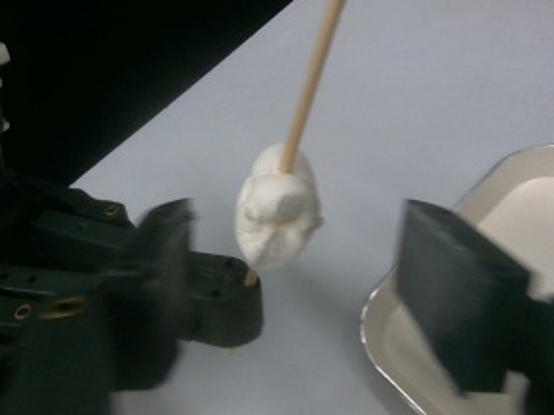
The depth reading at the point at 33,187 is 0.165 m.
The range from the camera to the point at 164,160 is 0.384 m.
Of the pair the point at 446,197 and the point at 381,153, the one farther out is the point at 381,153.
